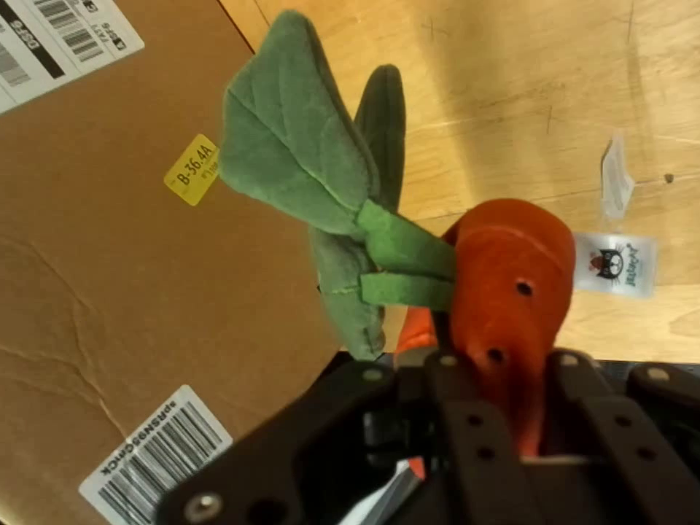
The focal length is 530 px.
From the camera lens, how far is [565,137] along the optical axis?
322 millimetres

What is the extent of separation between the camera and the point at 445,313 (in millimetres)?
154

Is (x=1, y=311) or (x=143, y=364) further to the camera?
(x=143, y=364)

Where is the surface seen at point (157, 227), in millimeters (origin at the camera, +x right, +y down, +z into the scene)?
(-118, -21, 336)

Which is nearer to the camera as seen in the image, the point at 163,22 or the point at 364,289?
the point at 364,289

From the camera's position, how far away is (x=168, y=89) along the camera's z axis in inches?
14.10

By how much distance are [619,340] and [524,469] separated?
0.358 m

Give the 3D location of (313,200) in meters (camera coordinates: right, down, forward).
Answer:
(-0.010, -0.018, 0.154)

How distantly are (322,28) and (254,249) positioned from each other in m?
0.159

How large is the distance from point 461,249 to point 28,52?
28.0 cm

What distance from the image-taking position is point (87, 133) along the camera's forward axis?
0.318 meters

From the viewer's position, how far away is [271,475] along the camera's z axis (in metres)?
0.090

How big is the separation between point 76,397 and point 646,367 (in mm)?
273

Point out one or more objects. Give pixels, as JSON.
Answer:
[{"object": "clear tag", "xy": [615, 264]}]

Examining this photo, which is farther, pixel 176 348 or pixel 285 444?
pixel 176 348

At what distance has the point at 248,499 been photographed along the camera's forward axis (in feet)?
0.279

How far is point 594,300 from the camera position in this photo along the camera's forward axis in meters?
0.384

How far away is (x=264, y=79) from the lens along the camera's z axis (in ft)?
0.540
